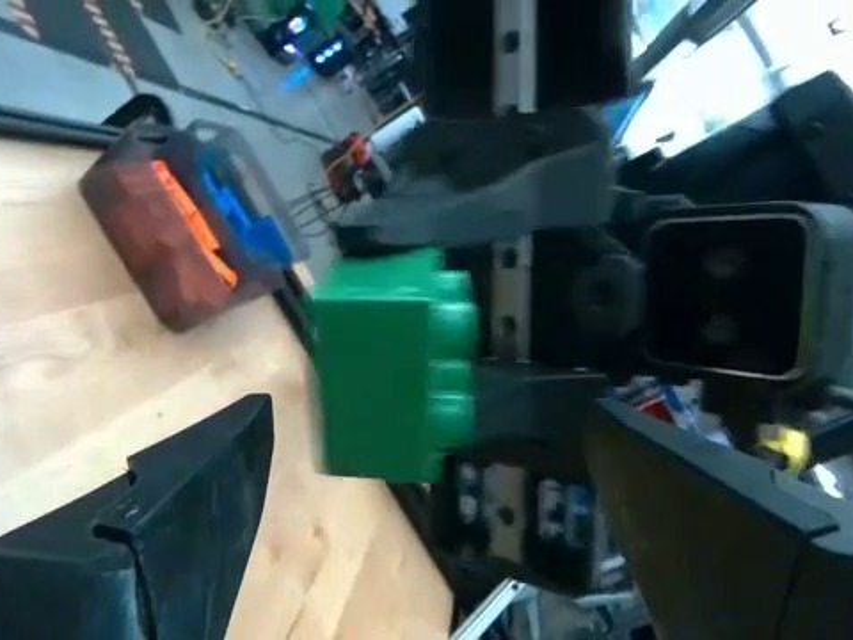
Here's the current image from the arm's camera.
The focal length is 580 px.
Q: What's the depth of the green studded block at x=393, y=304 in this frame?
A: ~3.7 inches.
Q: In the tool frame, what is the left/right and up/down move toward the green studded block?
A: Left 0.3 inches; up 1.0 inches.
